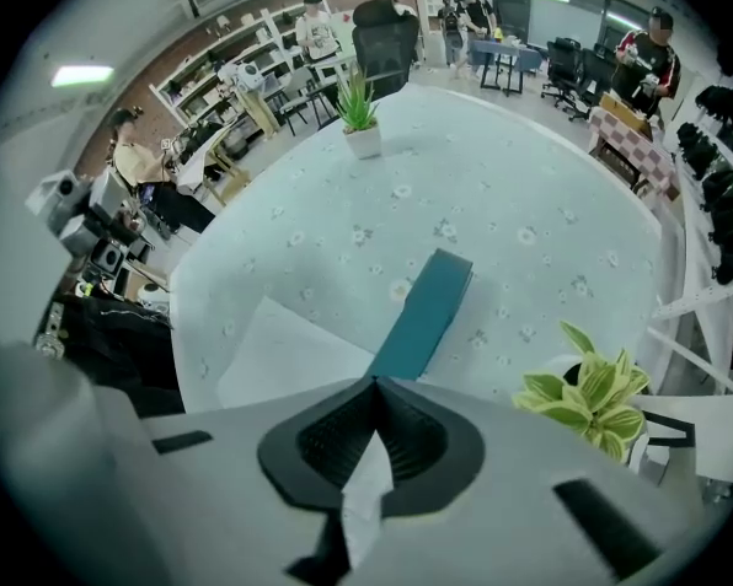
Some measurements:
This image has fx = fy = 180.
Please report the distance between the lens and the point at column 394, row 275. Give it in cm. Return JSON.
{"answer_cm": 17.2}

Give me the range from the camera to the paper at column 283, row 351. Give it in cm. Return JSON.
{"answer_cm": 18.0}

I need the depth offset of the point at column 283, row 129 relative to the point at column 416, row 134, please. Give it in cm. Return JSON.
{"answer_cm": 196.0}

